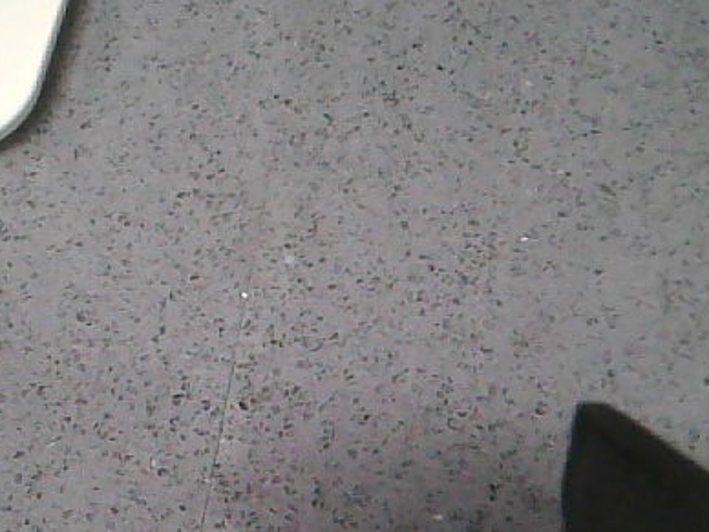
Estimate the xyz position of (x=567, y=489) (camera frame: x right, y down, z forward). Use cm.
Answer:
(2.7, 2.9, 12.0)

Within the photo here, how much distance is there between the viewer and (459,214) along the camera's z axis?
327 millimetres

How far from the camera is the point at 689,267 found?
1.044 ft

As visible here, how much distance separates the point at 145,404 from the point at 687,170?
20.9 centimetres

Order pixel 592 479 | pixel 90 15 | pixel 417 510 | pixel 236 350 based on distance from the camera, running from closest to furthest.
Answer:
1. pixel 592 479
2. pixel 417 510
3. pixel 236 350
4. pixel 90 15

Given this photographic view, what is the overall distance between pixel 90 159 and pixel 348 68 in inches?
4.23

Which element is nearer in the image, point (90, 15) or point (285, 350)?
point (285, 350)

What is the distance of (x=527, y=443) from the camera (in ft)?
0.96

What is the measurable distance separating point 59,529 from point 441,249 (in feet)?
0.52

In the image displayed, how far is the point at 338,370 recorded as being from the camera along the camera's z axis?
0.30m

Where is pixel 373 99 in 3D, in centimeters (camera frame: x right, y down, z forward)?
(0.7, -6.5, 34.8)

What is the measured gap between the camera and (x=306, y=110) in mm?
346

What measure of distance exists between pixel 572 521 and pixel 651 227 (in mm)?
225

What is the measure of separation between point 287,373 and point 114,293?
0.227 feet

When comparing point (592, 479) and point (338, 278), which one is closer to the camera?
point (592, 479)

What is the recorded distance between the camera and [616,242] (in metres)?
0.32

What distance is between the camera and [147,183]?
0.33 m

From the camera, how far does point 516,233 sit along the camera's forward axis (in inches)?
12.74

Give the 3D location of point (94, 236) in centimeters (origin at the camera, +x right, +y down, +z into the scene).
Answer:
(-9.6, -1.1, 32.2)

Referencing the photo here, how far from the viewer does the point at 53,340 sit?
0.30 metres

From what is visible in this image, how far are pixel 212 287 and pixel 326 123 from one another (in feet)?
0.26

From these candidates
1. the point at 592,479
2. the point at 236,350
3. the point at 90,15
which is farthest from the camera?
the point at 90,15

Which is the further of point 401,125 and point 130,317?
point 401,125
